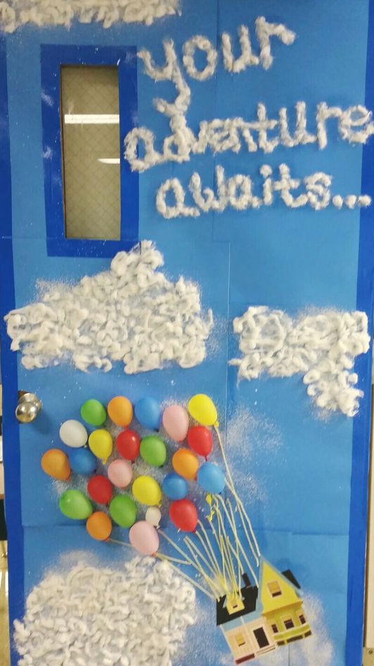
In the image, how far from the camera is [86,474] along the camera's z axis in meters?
2.01

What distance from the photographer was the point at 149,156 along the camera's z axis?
189 cm

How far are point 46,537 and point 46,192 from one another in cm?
99

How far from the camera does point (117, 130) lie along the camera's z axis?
1.94 metres

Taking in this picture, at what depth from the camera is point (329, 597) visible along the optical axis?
202 centimetres

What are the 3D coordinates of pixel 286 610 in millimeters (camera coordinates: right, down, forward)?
(292, 817, 2020)

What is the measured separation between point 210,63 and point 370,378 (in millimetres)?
956

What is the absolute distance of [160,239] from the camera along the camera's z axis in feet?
6.33

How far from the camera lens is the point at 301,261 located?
1923mm

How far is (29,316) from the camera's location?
1.96 m

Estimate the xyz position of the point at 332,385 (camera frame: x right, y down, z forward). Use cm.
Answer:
(41, 15, 195)

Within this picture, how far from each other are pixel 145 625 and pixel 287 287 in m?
1.08

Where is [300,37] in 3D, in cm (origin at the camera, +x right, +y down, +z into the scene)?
(30, -77, 185)

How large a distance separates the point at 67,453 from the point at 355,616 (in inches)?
38.5

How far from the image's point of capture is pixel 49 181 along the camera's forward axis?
1.93m

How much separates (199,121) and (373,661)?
165 cm

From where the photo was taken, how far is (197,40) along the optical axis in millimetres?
1851

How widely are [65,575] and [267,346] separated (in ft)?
2.96
